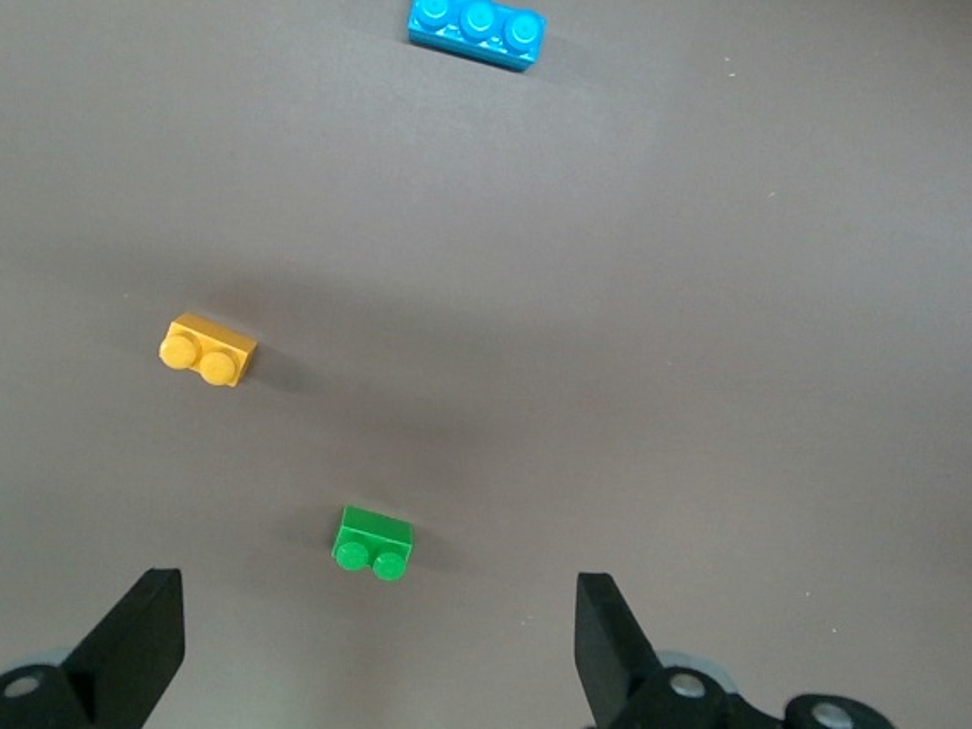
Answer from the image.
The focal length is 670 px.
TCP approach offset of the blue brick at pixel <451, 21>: 33.0 cm.
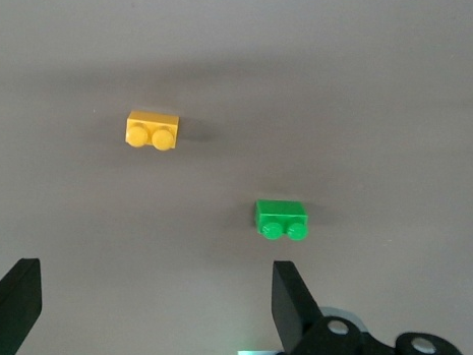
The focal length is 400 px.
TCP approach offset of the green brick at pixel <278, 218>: 35.0 cm.
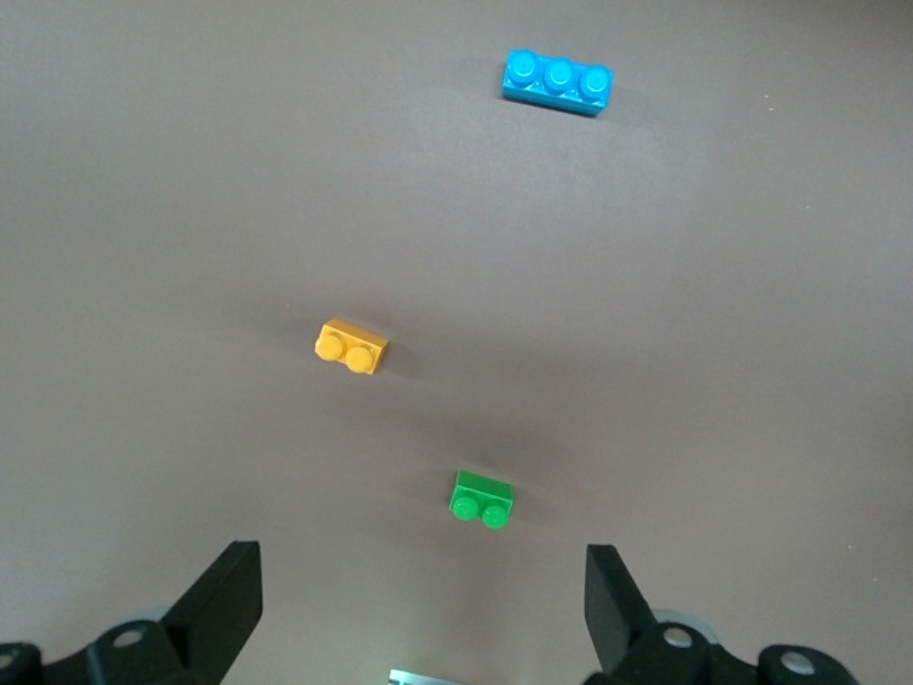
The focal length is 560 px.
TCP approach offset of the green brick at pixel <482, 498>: 40.6 cm.
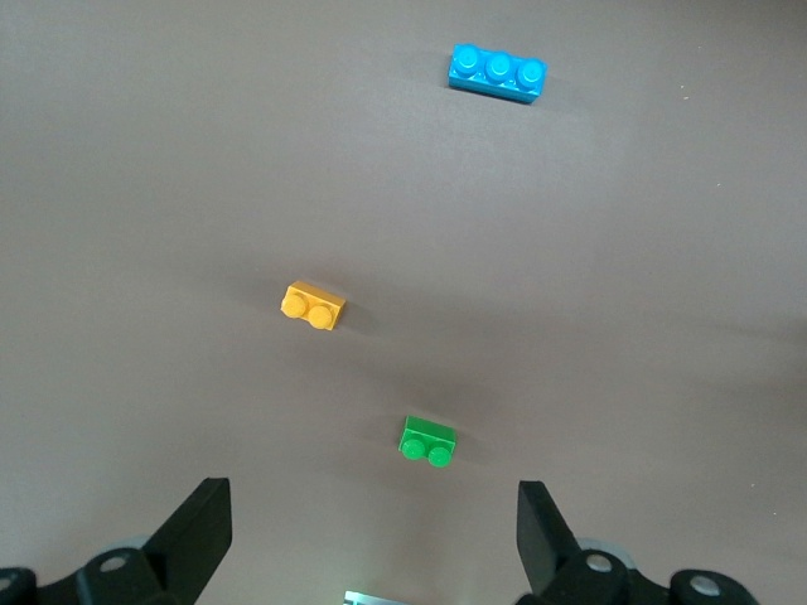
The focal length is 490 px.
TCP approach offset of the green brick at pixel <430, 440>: 40.6 cm.
